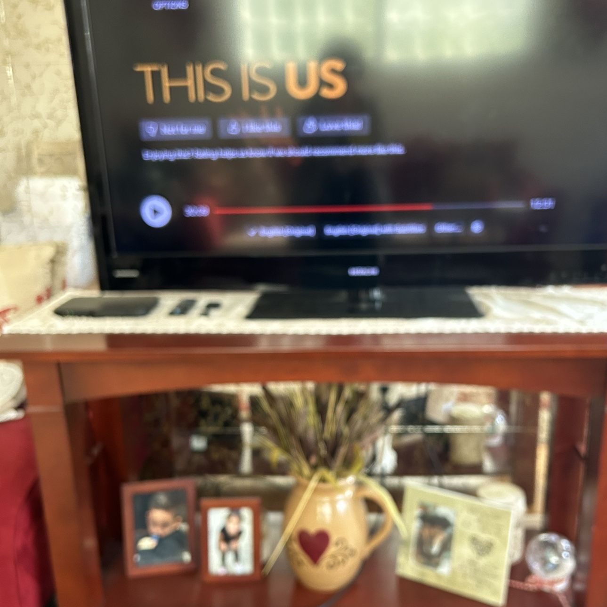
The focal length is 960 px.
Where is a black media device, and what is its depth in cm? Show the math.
Position in the image: (109, 307)
Edges: (54, 310), (157, 304)
Apparent size = sqrt((157 - 54)^2 + (310 - 304)^2) = 103 px
Real size: about 18.4 cm
Depth = focal length * real size / apparent size = 960 * 18.4 / 103 = 171.5 cm
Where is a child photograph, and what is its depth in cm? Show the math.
Position in the image: (159, 526)
Edges: (157, 573), (161, 481)
Apparent size = sqrt((161 - 157)^2 + (573 - 481)^2) = 92 px
Real size: about 17.5 cm
Depth = focal length * real size / apparent size = 960 * 17.5 / 92 = 182.6 cm
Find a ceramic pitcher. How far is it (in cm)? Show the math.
Position in the image: (331, 534)
Edges: (311, 588), (352, 479)
Apparent size = sqrt((352 - 311)^2 + (588 - 479)^2) = 116 px
Real size: about 20.8 cm
Depth = focal length * real size / apparent size = 960 * 20.8 / 116 = 172.1 cm
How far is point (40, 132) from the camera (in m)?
2.030
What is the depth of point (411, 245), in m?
1.697
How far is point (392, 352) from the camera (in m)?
1.526
